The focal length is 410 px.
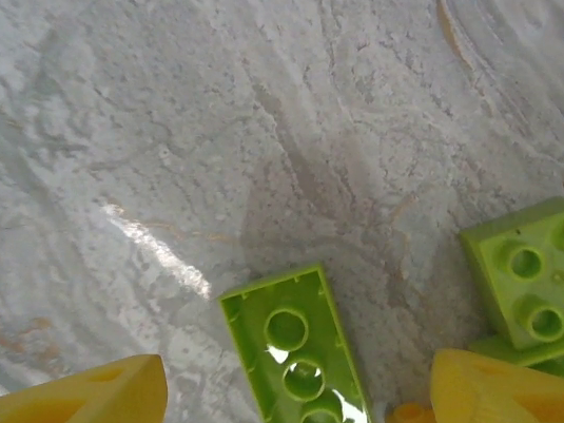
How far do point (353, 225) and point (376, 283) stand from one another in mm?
20

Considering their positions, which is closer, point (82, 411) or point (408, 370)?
point (82, 411)

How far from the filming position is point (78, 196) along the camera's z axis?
0.138 meters

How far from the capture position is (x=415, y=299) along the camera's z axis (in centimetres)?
12.6

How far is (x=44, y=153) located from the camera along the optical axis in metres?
0.138

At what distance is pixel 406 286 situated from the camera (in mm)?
126

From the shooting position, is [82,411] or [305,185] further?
[305,185]

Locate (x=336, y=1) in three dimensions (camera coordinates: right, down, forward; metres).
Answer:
(0.016, -0.062, 0.122)

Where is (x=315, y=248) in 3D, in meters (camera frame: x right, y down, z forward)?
(0.011, 0.012, 0.129)

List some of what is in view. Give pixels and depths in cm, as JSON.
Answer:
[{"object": "square green brick", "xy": [545, 273], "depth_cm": 10.3}, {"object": "long green brick", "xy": [313, 405], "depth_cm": 12.1}]

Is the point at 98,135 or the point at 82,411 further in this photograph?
the point at 98,135

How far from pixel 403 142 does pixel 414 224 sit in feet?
0.082

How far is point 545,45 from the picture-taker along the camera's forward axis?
0.379ft

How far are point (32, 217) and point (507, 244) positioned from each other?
0.147 metres

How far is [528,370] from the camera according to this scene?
2.97 inches

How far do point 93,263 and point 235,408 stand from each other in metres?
0.068

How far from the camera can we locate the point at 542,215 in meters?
0.104

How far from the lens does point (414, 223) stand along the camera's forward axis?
124mm
